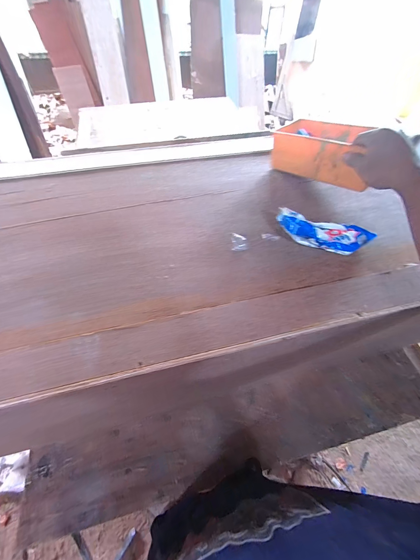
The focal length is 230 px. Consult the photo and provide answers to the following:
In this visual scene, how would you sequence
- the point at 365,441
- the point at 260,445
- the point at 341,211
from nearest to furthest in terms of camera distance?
the point at 341,211
the point at 260,445
the point at 365,441

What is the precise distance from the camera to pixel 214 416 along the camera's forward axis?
0.700 meters

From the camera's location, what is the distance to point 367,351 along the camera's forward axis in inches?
31.76

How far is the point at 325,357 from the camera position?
0.788 metres

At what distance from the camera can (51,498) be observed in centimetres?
58.2

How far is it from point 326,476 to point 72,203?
1.767 m

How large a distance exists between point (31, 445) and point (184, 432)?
42.7 centimetres

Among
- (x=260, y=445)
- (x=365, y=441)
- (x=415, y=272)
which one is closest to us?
(x=415, y=272)

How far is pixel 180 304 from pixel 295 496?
0.316 m

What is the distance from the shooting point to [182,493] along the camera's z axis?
0.600 m

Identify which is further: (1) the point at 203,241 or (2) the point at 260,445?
(2) the point at 260,445

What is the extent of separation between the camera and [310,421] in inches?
27.97

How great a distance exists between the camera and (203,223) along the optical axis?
0.475 metres

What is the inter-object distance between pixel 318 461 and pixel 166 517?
1.214 metres

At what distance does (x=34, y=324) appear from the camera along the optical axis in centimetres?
34.7

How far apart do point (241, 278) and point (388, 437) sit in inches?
68.95

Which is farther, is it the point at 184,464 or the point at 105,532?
the point at 105,532

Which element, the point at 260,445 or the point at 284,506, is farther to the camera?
the point at 260,445

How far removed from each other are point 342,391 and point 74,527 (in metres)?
0.802

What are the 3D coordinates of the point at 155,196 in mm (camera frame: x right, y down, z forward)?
(-121, -186, 523)

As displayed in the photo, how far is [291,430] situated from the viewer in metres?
0.701

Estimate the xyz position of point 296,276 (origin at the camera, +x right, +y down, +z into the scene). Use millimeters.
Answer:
(153, -6, 414)

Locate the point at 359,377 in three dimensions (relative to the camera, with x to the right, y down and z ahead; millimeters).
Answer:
(491, 320, 773)
